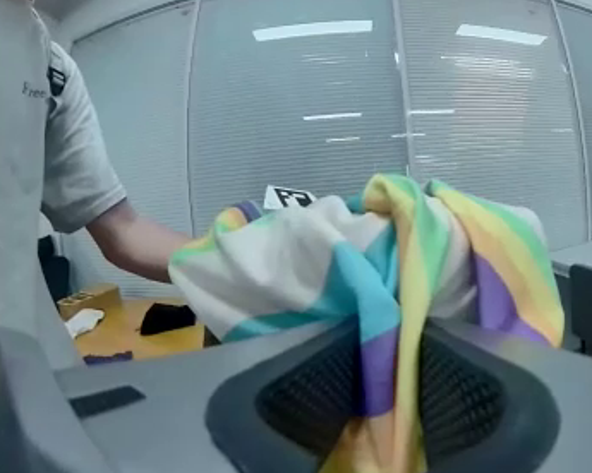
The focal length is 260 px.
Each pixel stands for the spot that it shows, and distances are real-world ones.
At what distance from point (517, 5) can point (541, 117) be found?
0.712 metres

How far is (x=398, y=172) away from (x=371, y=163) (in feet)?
0.428

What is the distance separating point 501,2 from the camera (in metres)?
0.743

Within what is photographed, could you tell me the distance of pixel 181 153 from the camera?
1.253m

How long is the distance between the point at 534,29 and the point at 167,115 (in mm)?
2052

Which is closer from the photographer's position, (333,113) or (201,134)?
(333,113)

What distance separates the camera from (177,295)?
1.368 meters

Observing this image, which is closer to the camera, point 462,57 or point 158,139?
point 462,57

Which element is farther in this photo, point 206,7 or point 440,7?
point 206,7

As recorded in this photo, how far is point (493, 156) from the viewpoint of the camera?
93.8 centimetres

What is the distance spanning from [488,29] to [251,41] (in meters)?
1.235

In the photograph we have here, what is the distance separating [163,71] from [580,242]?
2.474 meters

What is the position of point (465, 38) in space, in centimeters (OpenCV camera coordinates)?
(77.4, -98.3, 85.2)

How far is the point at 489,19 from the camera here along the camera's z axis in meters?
0.790

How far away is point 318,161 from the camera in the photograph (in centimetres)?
112.4

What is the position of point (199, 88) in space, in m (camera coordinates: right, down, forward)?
(-0.509, -0.683, 1.187)

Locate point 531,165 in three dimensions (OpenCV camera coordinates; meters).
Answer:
(1.137, -0.320, 0.894)

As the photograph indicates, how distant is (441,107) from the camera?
0.955 meters

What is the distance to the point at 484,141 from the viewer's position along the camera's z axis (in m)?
0.935

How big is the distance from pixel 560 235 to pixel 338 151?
4.182 ft

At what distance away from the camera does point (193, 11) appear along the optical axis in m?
1.133
